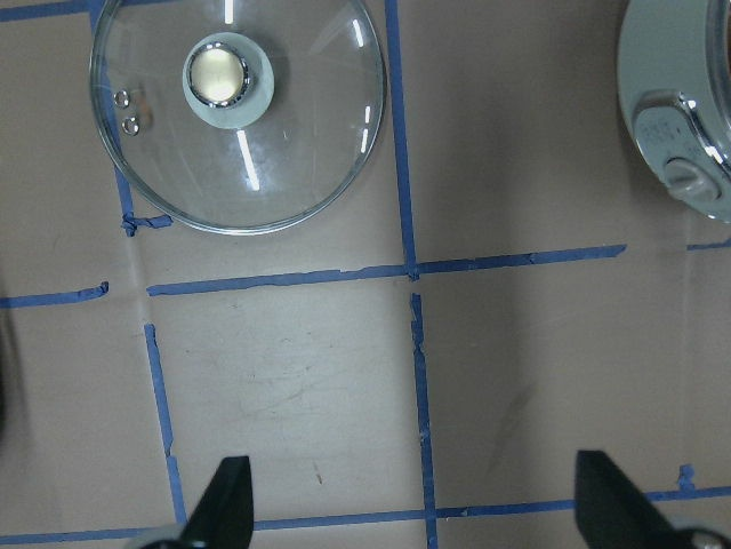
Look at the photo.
[INFO] farther object (the surface at (244, 498) | the surface at (557, 337)): surface at (557, 337)
[INFO] the surface at (326, 357) camera distance (inches): 18.8
[INFO] Euclidean distance the surface at (617, 496) to the surface at (55, 208) (inches): 19.0
[INFO] estimated depth of the surface at (319, 492) (inches): 19.8
[INFO] nearer of the surface at (55, 208) and the surface at (617, 496): surface at (617, 496)
[INFO] estimated 3D distance, the surface at (557, 337) to the surface at (244, 498) (inches): 15.2
[INFO] the surface at (53, 182) depth (inches): 17.8
[INFO] dist the surface at (53, 182) to the surface at (326, 357) (inches): 11.0
